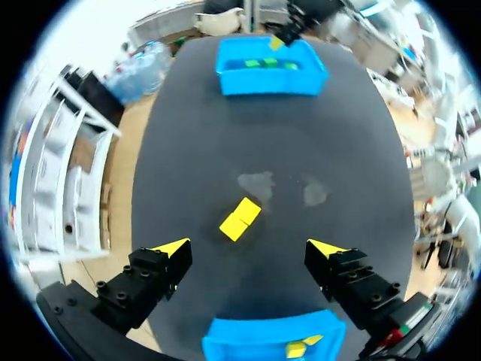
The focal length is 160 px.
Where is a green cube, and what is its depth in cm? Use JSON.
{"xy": [249, 63], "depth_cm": 29.6}
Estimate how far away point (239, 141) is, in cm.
28.5
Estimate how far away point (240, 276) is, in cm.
23.1
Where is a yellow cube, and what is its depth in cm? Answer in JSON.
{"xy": [233, 227], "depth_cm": 22.1}
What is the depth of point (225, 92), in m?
0.298
